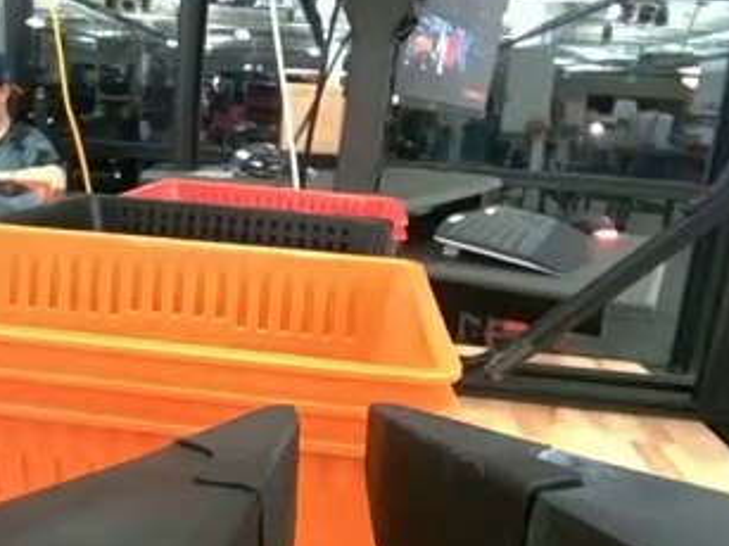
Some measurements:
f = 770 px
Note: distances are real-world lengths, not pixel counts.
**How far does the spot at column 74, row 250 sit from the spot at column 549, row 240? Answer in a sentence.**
The spot at column 549, row 240 and the spot at column 74, row 250 sit about 1.25 metres from each other.

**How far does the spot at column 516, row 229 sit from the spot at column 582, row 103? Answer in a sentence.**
The spot at column 582, row 103 and the spot at column 516, row 229 sit about 1.52 metres from each other.

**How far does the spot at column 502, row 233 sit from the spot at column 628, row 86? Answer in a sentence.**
The spot at column 628, row 86 and the spot at column 502, row 233 sit about 1.62 metres from each other.

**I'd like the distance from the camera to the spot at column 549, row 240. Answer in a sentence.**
Looking through the camera, the spot at column 549, row 240 is about 1.43 metres away.

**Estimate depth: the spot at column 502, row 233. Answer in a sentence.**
The spot at column 502, row 233 is at a depth of 1.42 metres.

